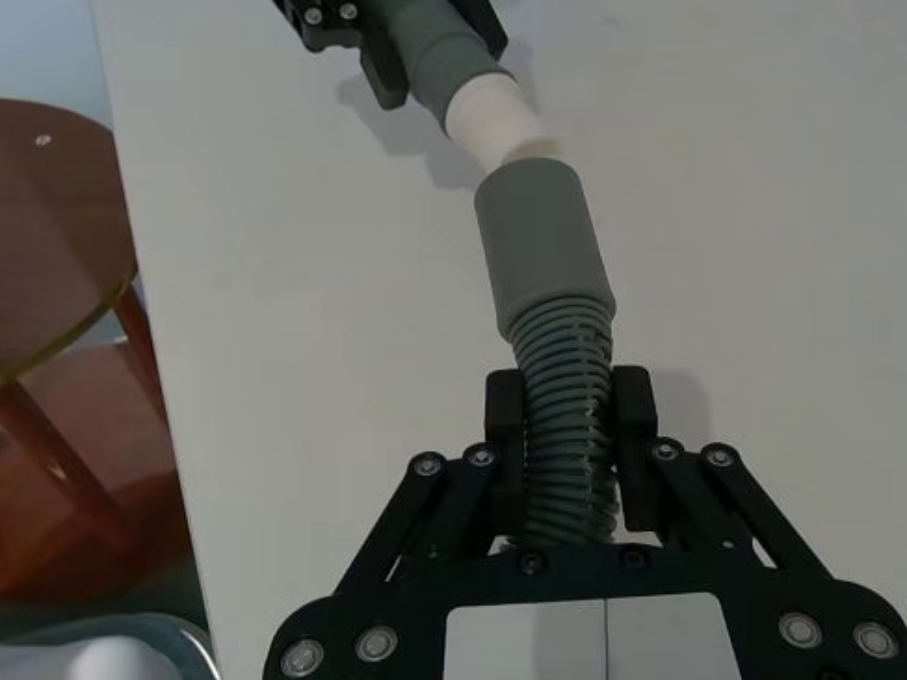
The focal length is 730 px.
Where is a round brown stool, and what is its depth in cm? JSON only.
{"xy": [36, 201], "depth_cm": 59.2}
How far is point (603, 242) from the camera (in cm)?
31.6
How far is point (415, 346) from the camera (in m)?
0.277
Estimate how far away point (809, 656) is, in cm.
10.1
